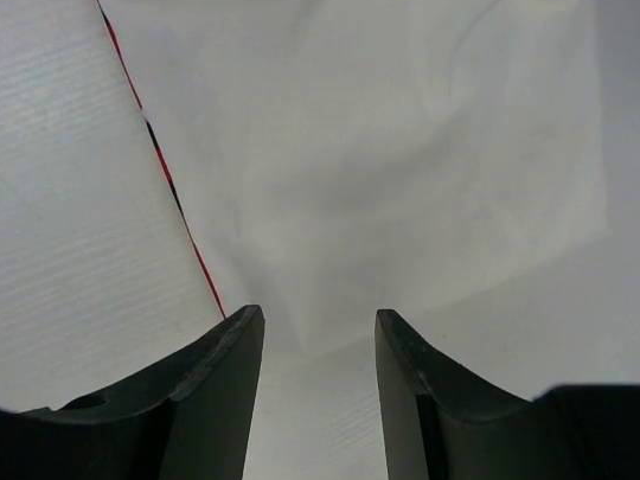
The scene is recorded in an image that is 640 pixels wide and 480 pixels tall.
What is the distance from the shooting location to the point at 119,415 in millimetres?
63

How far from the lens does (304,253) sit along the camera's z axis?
0.717 feet

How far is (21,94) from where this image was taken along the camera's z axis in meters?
0.18

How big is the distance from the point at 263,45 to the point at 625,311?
0.26 meters

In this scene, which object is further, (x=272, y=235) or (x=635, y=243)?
(x=635, y=243)

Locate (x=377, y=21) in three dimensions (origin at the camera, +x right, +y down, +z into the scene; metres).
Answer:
(0.025, -0.095, 0.207)

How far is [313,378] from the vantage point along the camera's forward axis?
0.765 feet

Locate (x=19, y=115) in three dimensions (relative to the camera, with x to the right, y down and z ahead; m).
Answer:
(-0.114, -0.047, 0.179)

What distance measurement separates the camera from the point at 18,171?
182mm

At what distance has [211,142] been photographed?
0.20m

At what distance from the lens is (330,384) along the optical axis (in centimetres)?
23.6

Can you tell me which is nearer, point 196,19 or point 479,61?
point 196,19

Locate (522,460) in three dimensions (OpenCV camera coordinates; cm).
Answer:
(2.0, 2.1, 4.3)

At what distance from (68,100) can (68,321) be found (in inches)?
3.57

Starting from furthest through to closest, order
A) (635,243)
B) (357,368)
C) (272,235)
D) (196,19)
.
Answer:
(635,243) > (357,368) > (272,235) > (196,19)

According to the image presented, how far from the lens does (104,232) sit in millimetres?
195

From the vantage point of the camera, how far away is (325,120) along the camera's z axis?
20.9 cm

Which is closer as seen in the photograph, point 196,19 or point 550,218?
point 196,19

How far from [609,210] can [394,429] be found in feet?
0.74

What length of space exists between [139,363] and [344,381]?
0.330ft

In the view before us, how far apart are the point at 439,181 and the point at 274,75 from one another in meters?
0.09

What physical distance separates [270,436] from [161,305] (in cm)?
8.9

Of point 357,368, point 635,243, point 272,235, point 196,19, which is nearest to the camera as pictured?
point 196,19
